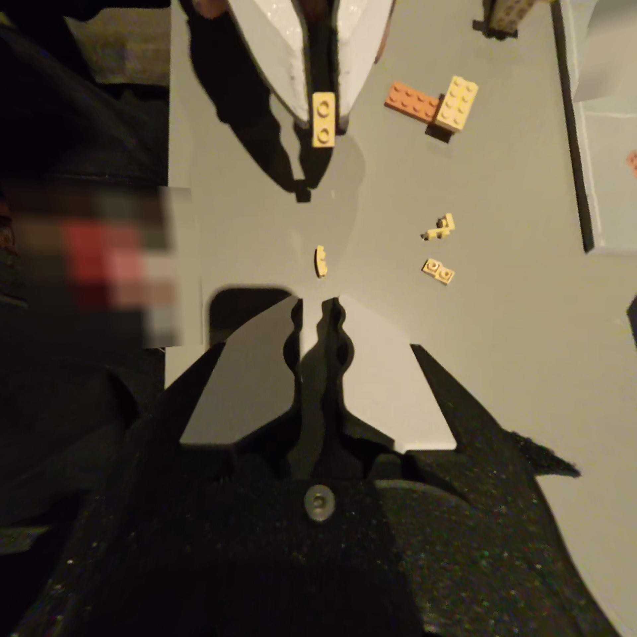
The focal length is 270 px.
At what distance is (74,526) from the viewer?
0.185m

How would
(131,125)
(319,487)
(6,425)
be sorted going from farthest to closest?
1. (131,125)
2. (6,425)
3. (319,487)

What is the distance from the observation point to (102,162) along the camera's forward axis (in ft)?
0.617

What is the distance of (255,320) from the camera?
10.7cm

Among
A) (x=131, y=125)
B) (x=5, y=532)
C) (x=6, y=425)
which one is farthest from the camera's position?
(x=131, y=125)

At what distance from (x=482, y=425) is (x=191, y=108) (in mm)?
214

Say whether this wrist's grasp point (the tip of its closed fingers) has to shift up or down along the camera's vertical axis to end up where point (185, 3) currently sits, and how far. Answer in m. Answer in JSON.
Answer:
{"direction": "up", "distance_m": 0.189}

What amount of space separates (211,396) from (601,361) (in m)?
0.208

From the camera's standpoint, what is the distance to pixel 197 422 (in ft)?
0.222

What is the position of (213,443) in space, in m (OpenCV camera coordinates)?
(-0.025, 0.030, 0.063)

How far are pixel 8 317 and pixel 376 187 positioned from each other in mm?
207

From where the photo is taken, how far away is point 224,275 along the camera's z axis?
14.8 cm

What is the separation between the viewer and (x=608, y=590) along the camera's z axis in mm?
136

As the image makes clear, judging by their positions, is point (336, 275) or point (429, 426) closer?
point (429, 426)

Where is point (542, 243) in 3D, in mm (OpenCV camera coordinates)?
(136, -45, 162)

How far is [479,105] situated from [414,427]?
0.694 ft

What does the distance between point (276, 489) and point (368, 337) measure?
6.0 centimetres

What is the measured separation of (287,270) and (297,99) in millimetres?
76

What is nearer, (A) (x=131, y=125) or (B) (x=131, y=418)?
(B) (x=131, y=418)

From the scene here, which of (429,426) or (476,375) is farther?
(476,375)

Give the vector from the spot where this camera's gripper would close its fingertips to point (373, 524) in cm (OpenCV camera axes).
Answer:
(1.0, 4.6, -9.7)

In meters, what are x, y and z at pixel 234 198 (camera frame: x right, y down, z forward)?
(-0.049, -0.069, 0.154)

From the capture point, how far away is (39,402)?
0.485 ft

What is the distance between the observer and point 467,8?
182 mm

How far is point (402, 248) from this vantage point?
0.156 meters

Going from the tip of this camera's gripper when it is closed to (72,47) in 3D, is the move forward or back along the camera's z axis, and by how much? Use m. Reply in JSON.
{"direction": "forward", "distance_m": 0.168}

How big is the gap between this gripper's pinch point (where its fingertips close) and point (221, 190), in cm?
8.6
